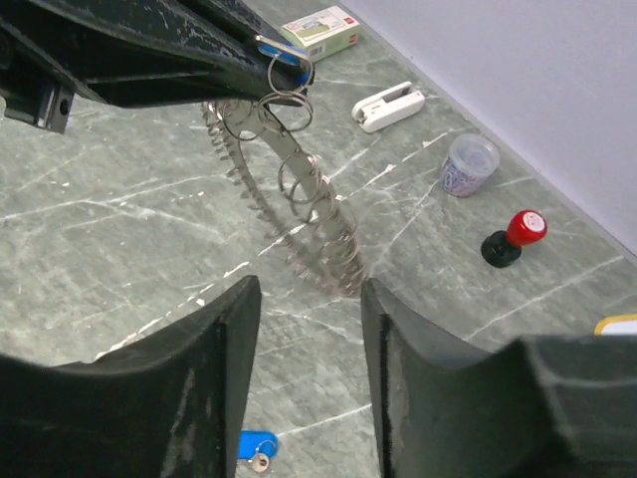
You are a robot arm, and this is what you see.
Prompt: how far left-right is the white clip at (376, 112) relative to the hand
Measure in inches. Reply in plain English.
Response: For the fingers to line up with the white clip at (376, 112), the hand should shift 2.7 inches right.

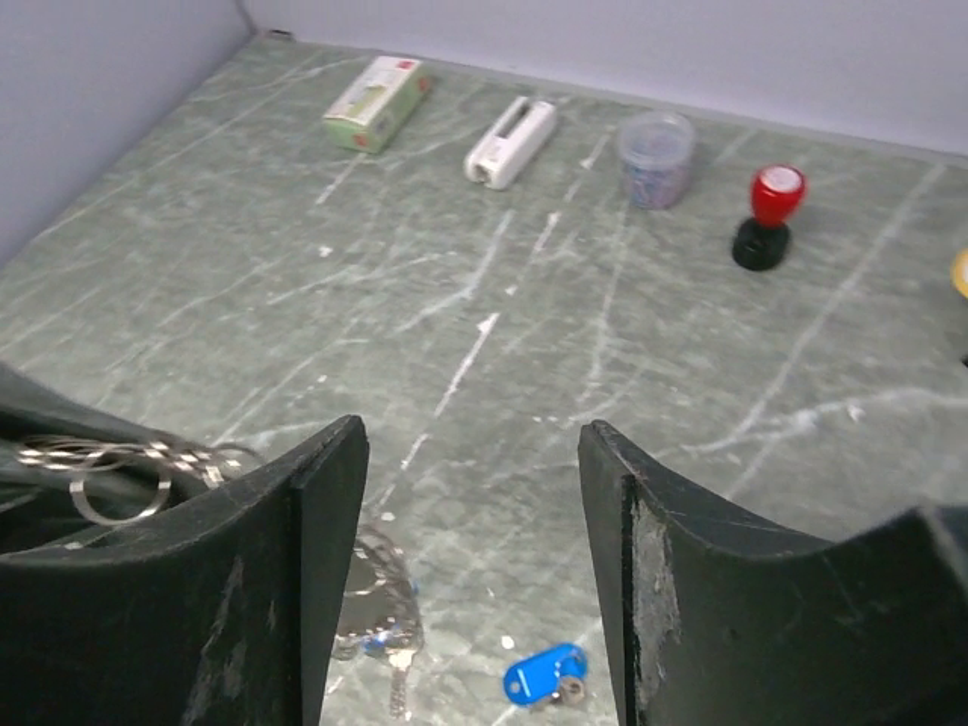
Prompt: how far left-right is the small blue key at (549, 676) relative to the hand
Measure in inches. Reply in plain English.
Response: For the fingers to line up with the small blue key at (549, 676), the hand should shift 1.3 inches right.

